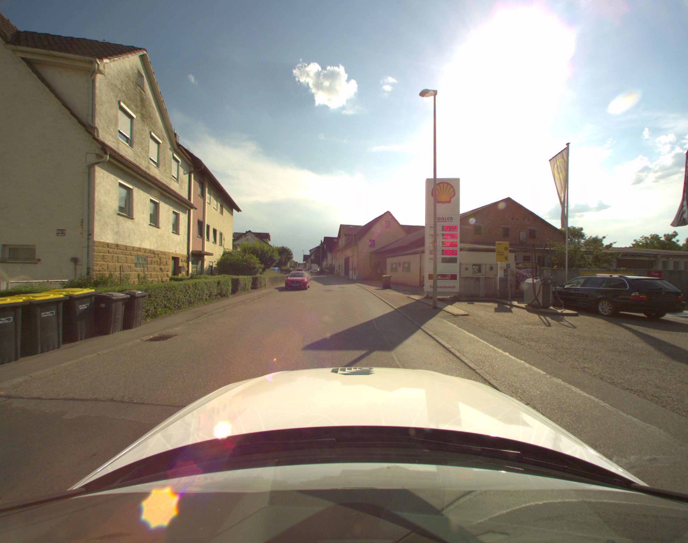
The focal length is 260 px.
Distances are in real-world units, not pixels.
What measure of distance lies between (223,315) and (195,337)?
3.20m

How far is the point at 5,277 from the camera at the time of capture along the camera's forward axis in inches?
295

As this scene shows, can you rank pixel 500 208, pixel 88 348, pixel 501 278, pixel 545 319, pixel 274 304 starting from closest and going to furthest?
pixel 88 348, pixel 545 319, pixel 274 304, pixel 501 278, pixel 500 208

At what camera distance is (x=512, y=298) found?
42.9ft

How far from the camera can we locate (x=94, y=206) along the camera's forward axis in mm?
7974

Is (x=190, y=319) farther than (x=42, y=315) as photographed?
Yes

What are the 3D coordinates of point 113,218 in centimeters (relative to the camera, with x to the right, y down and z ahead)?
(-804, -174, 879)

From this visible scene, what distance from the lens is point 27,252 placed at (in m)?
7.69

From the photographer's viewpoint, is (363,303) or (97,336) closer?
(97,336)

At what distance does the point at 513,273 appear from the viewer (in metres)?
13.7

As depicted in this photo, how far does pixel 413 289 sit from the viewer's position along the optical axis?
19.9 metres

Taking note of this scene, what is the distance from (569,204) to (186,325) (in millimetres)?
17613

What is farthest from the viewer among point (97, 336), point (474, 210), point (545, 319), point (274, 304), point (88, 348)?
point (474, 210)

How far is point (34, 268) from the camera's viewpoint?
7.63 metres

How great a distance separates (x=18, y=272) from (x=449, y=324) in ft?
40.9

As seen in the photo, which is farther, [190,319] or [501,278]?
[501,278]

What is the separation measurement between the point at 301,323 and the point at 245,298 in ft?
23.1

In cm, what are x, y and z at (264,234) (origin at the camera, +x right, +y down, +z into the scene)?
(-2602, -1088, 7952)

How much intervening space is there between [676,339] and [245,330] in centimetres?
978

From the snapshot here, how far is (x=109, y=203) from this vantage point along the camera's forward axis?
861 cm

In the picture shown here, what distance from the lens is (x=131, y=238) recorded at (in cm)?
978

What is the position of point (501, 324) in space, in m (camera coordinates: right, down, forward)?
(3.93, 1.39, 6.64)

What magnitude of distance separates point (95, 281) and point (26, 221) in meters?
2.93
